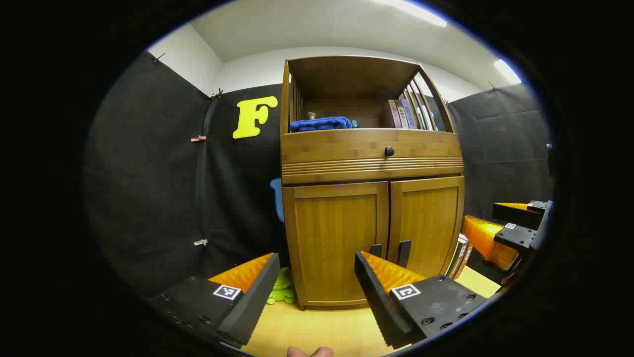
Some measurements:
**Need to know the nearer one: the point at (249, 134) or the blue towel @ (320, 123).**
Closer: the blue towel @ (320, 123)

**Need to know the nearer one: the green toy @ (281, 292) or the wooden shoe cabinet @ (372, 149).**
Closer: the wooden shoe cabinet

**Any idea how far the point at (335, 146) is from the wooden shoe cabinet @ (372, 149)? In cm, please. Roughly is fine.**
Close to 10 cm.

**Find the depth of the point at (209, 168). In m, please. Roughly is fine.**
Close to 0.82 m.

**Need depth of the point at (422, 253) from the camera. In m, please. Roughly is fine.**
Estimated at 0.37 m.

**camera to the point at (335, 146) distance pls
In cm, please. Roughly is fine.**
Maybe 40 cm.

